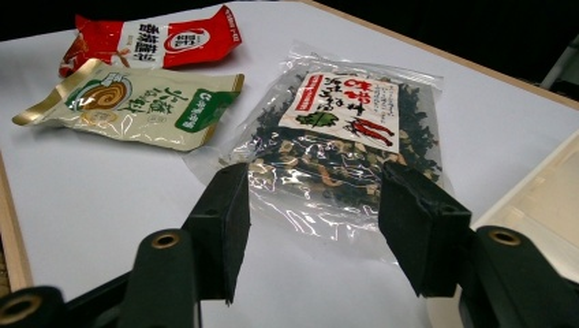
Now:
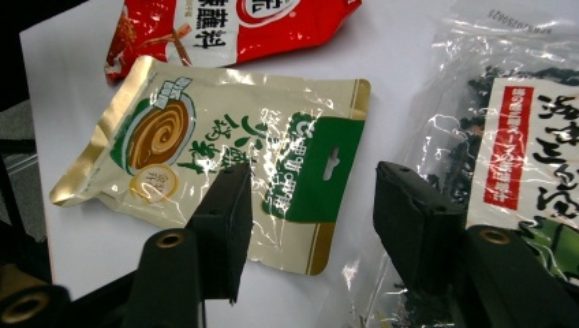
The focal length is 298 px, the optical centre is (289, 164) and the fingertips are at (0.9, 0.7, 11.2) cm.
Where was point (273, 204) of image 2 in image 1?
[182, 124]
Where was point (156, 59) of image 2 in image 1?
[103, 62]
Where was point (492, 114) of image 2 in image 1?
[304, 84]
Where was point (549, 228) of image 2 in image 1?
[319, 114]
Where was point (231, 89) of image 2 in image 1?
[157, 78]
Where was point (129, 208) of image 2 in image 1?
[79, 126]
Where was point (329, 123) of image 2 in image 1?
[220, 94]
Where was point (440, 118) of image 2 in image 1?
[279, 86]
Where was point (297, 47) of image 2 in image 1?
[202, 61]
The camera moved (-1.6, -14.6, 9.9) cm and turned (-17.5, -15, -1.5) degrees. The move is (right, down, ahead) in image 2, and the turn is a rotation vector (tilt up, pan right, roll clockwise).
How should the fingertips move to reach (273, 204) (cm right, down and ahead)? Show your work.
Same point in image 1: (182, 124)
Lens distortion: small
Without the rotation = (182, 124) rotated by (17.5, 15, 1.5) degrees = (261, 27)
Shift in y = 27 - 204 = -177 px
Pixels from centre = 27 - 164 = -137 px
Depth = (focal length * move down - pixels from centre * move ahead) / shift = (298 * (-14.6) - (-137) * 9.9) / (-177) = (-4350.8 - (-1356.3)) / (-177) = -2994.5 / (-177) = 16.9 cm
Right of the camera = (x - centre x) * depth / focal length = (273 - 289) * 16.9 / 298 = -0.9 cm
Down from the camera = (y - centre y) * depth / focal length = (204 - 164) * 16.9 / 298 = 2.3 cm
From the fingertips = (right, down, depth) - fingertips = (-0.9, 2.3, 16.9) - (0.9, 0.7, 11.2) = (-1.8, 1.6, 5.7) cm
Would the fingertips close on that exact spot? no
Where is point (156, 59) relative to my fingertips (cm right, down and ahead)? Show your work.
Same point in image 1: (103, 62)
Lens distortion: small
Without the rotation = (103, 62) rotated by (17.5, 15, 1.5) degrees = (182, -38)
Shift in y = -38 - 59 = -97 px
Pixels from centre = -38 - 164 = -202 px
Depth = (focal length * move down - pixels from centre * move ahead) / shift = (298 * (-14.6) - (-202) * 9.9) / (-97) = (-4350.8 - (-1999.8)) / (-97) = -2351 / (-97) = 24.2 cm
Right of the camera = (x - centre x) * depth / focal length = (156 - 289) * 24.2 / 298 = -10.8 cm
Down from the camera = (y - centre y) * depth / focal length = (59 - 164) * 24.2 / 298 = -8.5 cm
From the fingertips = (right, down, depth) - fingertips = (-10.8, -8.5, 24.2) - (0.9, 0.7, 11.2) = (-11.7, -9.2, 13.0) cm
Would the fingertips close on that exact spot? no
